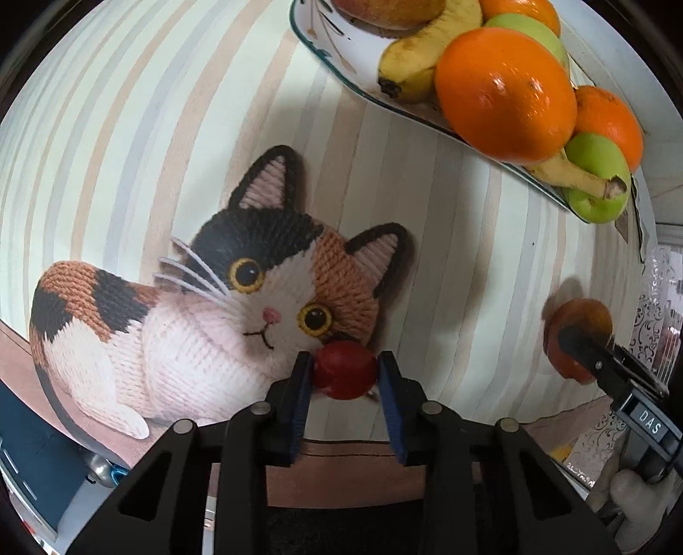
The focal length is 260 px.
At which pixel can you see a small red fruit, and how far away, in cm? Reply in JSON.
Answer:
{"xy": [344, 369], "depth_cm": 11.0}

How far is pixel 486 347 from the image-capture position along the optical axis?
0.149 m

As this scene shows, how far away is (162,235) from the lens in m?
0.105

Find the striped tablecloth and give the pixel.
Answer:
(128, 128)

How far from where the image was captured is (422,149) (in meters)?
0.123

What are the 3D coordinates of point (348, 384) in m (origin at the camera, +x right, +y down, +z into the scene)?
(0.002, 0.042, 0.110)

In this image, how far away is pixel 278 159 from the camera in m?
0.110

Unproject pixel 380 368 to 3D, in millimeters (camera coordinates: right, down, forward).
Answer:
(16, 35, 112)

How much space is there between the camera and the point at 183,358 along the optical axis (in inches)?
4.50

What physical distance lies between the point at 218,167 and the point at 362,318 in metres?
0.103

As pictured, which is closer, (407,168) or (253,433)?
(253,433)

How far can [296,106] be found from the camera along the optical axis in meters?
0.107

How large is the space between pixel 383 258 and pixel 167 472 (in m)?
0.126

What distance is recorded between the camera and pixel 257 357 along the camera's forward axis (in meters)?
0.121

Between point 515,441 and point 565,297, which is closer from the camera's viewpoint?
point 515,441

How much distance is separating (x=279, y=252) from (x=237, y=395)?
7.7cm

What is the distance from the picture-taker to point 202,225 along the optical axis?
0.109 metres

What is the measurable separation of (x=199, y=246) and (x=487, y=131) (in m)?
0.132

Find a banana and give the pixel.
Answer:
[431, 51]
